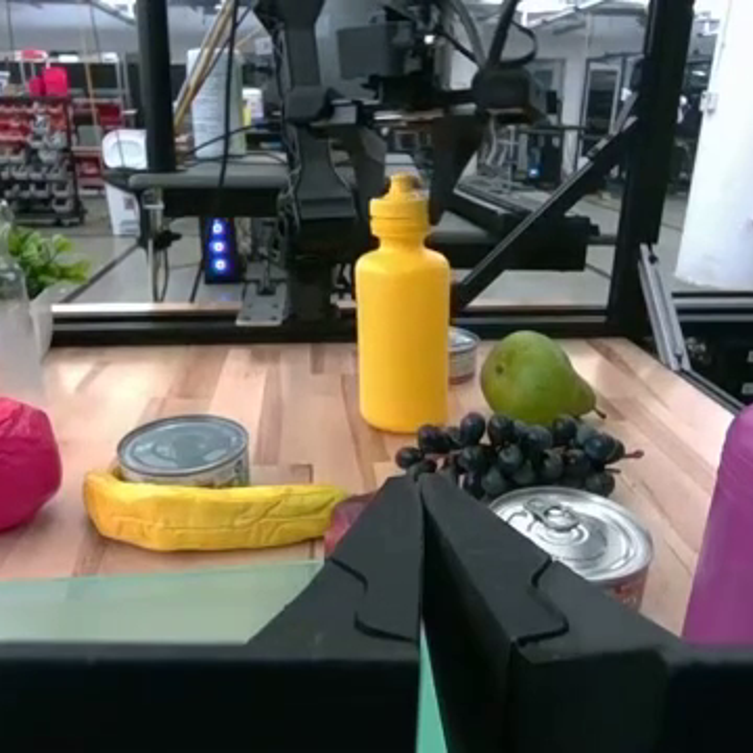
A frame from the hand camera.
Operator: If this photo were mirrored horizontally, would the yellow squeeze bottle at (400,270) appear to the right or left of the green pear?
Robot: right
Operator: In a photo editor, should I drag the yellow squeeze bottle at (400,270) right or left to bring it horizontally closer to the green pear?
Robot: right
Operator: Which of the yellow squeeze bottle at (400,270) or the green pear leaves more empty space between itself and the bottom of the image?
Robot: the yellow squeeze bottle
